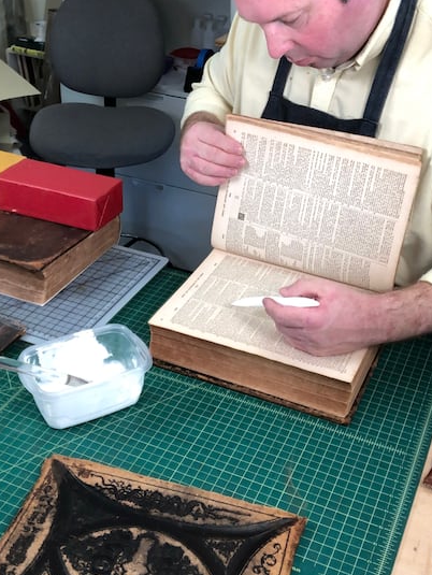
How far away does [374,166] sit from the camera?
109 cm

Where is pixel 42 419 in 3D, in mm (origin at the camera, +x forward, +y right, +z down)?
(1088, -251, 191)

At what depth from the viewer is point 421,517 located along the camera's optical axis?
3.20ft

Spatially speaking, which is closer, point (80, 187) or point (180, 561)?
point (180, 561)

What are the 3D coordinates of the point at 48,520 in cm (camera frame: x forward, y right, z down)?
(92, -20, 28)

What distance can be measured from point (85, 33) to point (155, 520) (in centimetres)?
207

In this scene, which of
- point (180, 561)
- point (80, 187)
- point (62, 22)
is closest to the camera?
point (180, 561)

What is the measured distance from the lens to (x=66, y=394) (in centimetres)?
103

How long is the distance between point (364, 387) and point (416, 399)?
0.08 meters

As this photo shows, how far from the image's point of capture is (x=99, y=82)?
8.64 feet

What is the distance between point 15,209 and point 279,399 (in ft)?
1.99

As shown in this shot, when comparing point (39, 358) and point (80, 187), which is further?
point (80, 187)

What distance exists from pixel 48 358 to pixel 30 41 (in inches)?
98.7

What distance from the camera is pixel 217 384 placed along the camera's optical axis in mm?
1159

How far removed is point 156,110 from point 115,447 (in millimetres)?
1782

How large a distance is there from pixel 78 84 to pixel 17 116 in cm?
65

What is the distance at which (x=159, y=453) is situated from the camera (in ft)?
3.40

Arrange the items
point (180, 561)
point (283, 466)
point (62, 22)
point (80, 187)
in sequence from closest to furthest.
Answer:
point (180, 561)
point (283, 466)
point (80, 187)
point (62, 22)

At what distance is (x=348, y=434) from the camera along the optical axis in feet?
3.58

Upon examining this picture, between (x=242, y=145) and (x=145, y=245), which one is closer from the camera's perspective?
(x=242, y=145)

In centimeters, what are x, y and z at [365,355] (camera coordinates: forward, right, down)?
(109, 22, 10)

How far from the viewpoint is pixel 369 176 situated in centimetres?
110

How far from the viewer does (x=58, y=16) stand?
2.58 meters
